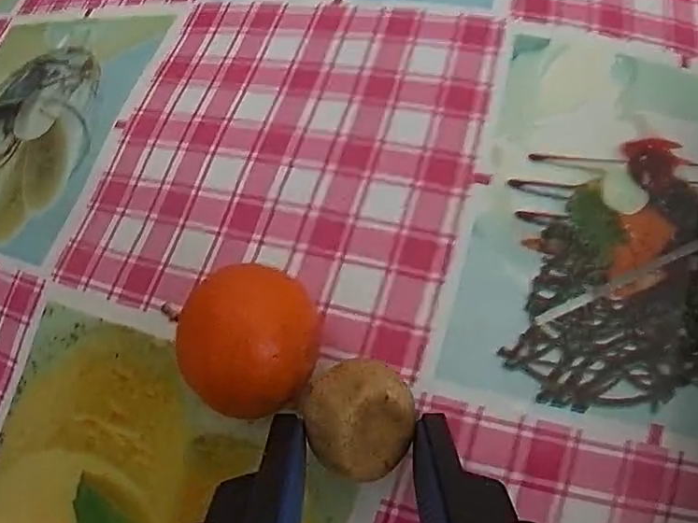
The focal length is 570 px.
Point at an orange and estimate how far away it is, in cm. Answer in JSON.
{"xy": [249, 322], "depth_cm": 12.0}
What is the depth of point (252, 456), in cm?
14.0
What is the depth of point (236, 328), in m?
0.12
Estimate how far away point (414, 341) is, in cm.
14.4
